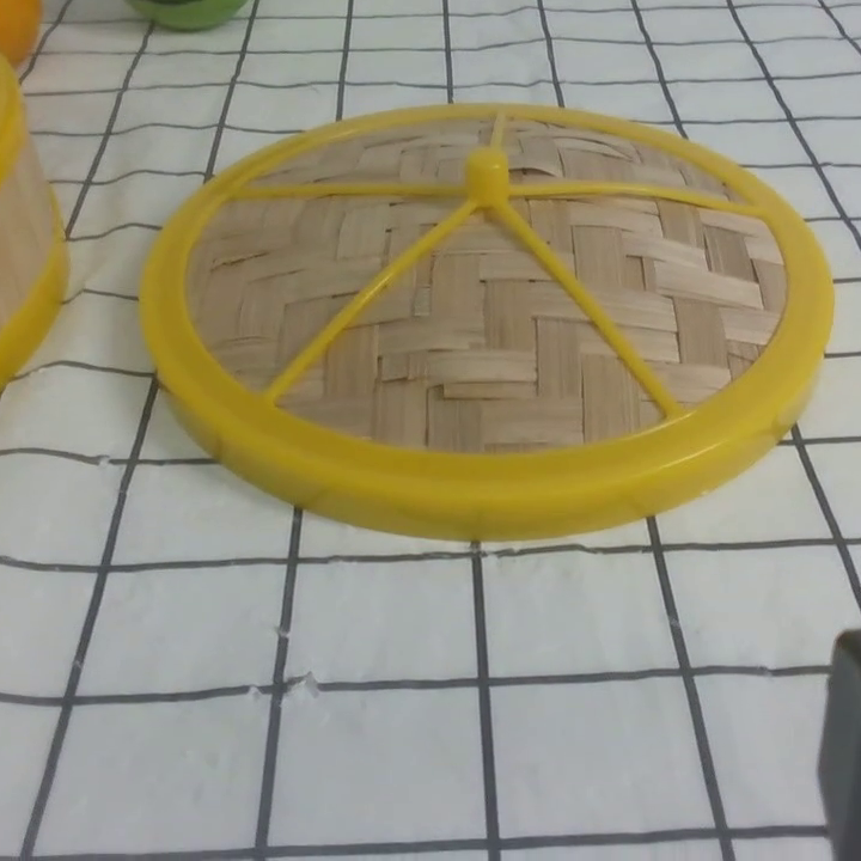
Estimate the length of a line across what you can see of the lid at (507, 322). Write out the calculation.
Actual size ~ 21.3 cm
Endpoints: (141, 322), (831, 322)
Apparent size = 831 - 141 = 690 px
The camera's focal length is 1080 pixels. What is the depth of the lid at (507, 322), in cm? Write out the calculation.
Depth = focal length * actual size / apparent size = 1080 * 21.3 / 690 = 33.3 cm
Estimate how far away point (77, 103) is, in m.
0.491
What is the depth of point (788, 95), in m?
0.473
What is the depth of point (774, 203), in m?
0.371
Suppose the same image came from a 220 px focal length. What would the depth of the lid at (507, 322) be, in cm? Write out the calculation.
Depth = focal length * actual size / apparent size = 220 * 21.3 / 690 = 6.8 cm
